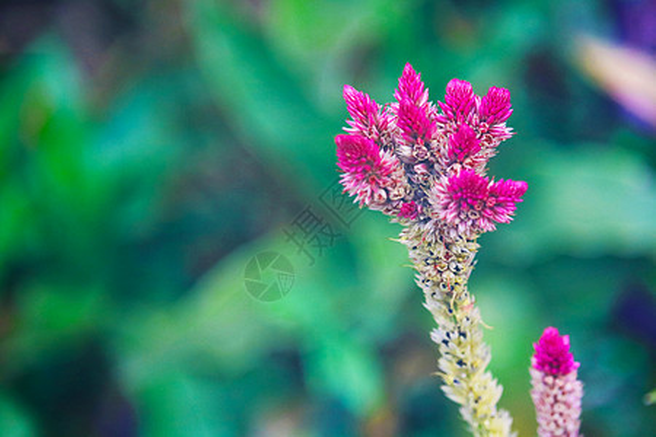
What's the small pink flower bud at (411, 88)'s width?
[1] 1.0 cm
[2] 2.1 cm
[1]
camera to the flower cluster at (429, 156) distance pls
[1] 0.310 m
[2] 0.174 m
[1]
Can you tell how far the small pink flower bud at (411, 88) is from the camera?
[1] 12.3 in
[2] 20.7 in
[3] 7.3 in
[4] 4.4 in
[1]
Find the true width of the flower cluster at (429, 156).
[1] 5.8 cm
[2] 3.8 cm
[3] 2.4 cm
[1]
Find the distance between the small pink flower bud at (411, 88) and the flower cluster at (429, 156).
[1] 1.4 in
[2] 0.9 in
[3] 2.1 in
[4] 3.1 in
[2]
